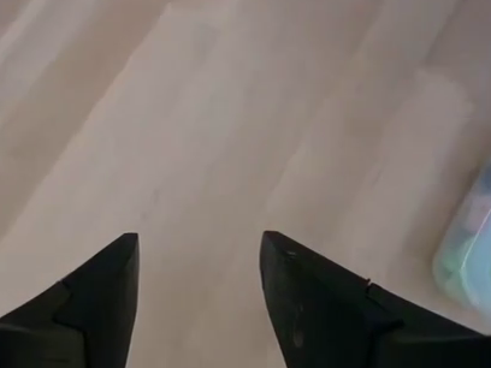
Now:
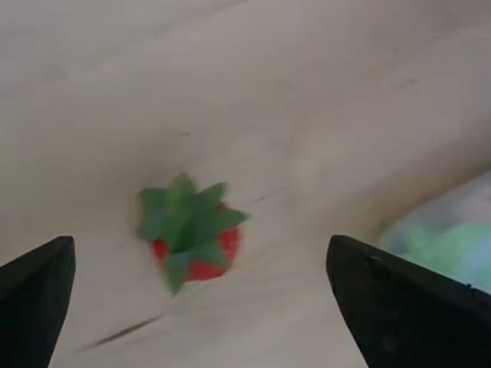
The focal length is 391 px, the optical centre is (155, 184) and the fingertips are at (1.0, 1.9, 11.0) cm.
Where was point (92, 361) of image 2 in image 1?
out of view
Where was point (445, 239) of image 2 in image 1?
[461, 253]
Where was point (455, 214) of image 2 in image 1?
[465, 230]
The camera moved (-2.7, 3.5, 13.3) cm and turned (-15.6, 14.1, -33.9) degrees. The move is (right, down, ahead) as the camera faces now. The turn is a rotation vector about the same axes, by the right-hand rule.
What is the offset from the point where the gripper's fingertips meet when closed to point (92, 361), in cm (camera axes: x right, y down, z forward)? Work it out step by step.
Same point in image 1: out of view, so can't triangulate
Estimated depth: about 15.7 cm
Right of the camera = (x - centre x) * depth / focal length = (92 - 155) * 15.7 / 391 = -2.5 cm
Down from the camera = (y - centre y) * depth / focal length = (361 - 184) * 15.7 / 391 = 7.1 cm
From the fingertips = (right, down, depth) - fingertips = (-2.5, 7.1, 15.7) - (1.0, 1.9, 11.0) = (-3.5, 5.2, 4.7) cm
Between the fingers? no
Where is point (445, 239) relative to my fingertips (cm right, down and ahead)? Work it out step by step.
Same point in image 1: (461, 253)
Lens distortion: small
Without the rotation = (461, 253) rotated by (15.6, -14.1, 33.9) degrees = (277, 256)
Disparity in x = 277 - 445 = -168 px
Pixels from centre = 277 - 155 = 122 px
Depth = (focal length * move right - pixels from centre * move ahead) / disparity = (391 * (-2.7) - 122 * 13.3) / (-168) = (-1055.7 - 1622.6) / (-168) = -2678.3 / (-168) = 15.9 cm
Right of the camera: about 12.0 cm
Down from the camera: about 2.3 cm
From the fingertips = (right, down, depth) - fingertips = (12.0, 2.3, 15.9) - (1.0, 1.9, 11.0) = (11.0, 0.4, 4.9) cm
Between the fingers? no
